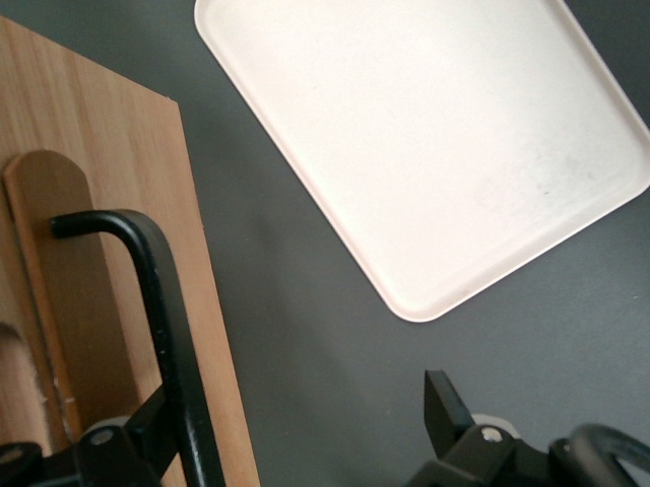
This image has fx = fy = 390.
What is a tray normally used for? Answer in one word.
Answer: Carrying
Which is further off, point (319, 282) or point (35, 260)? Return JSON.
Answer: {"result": "point (319, 282)"}
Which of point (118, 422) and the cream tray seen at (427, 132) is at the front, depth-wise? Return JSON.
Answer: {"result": "point (118, 422)"}
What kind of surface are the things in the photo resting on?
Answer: They are on a plain, dark grey surface.
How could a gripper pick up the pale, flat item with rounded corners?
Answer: Grip it by its thin raised rim and keep it level while lifting.
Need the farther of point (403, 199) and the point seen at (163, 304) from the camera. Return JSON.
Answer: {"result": "point (403, 199)"}
